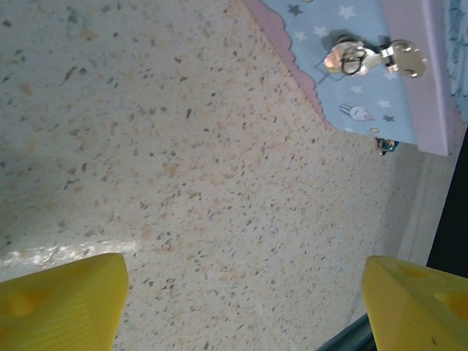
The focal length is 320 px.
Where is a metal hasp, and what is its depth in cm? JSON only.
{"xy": [351, 59], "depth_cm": 13.5}
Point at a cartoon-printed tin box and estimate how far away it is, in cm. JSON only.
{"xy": [314, 2], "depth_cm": 12.1}
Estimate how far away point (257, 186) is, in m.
0.179
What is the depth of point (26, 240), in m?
0.100
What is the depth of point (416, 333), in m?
0.066
